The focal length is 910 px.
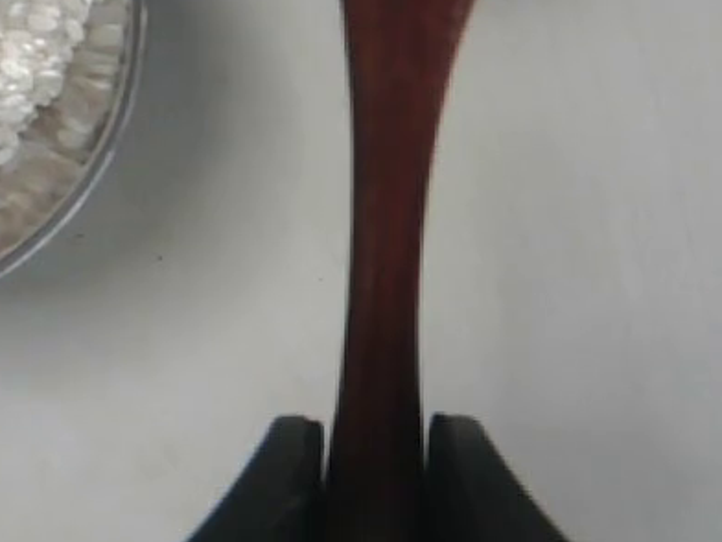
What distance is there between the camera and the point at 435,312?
0.295 m

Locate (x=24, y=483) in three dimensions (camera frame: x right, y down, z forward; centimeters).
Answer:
(-10.6, 6.7, 29.4)

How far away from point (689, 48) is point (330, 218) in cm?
11.6

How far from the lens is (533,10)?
243mm

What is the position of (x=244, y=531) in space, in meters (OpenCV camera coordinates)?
(-0.011, 0.025, 0.087)

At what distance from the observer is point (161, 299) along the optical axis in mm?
267

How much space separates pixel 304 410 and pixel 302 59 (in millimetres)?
123

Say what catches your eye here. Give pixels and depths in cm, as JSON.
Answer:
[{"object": "dark reddish-brown glossy wooden spoon", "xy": [382, 168], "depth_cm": 9.4}]

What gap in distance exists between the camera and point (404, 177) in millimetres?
94

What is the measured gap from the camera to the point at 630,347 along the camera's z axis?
0.327 metres

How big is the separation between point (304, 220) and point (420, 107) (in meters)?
0.174

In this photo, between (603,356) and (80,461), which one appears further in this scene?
(603,356)

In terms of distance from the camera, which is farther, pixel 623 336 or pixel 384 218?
pixel 623 336

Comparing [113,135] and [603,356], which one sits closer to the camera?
[113,135]

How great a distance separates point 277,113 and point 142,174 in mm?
39

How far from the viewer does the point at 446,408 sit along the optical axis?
0.321m

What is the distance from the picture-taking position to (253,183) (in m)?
0.252

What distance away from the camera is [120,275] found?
0.848ft
